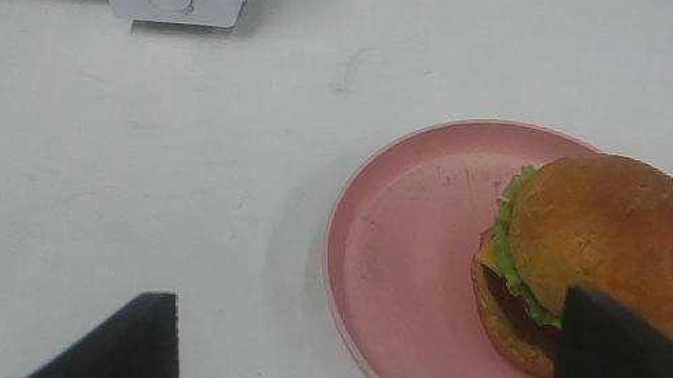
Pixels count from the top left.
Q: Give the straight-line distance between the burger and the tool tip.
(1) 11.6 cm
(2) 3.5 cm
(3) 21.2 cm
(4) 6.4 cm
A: 3
